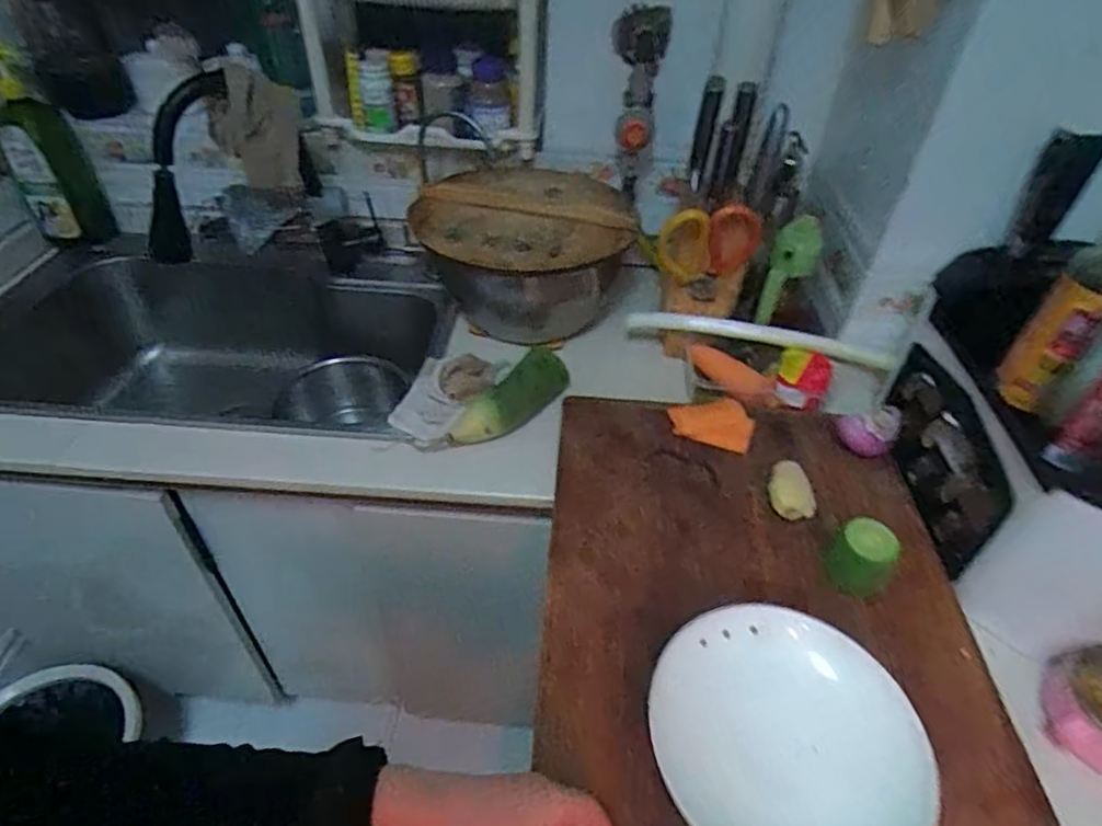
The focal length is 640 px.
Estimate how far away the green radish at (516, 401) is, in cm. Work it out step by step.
Edges: (453, 444), (557, 355)
Physical size ~ 16.6 cm
Size in the image = sqrt((557 - 453)**2 + (444 - 355)**2) = 137 px
Depth = focal length * physical size / size in the image = 640 * 16.6 / 137 = 77.5 cm
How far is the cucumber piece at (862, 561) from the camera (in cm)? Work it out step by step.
Edges: (879, 521), (844, 592)
Physical size ~ 7.4 cm
Size in the image = sqrt((879 - 844)**2 + (592 - 521)**2) = 79 px
Depth = focal length * physical size / size in the image = 640 * 7.4 / 79 = 59.9 cm
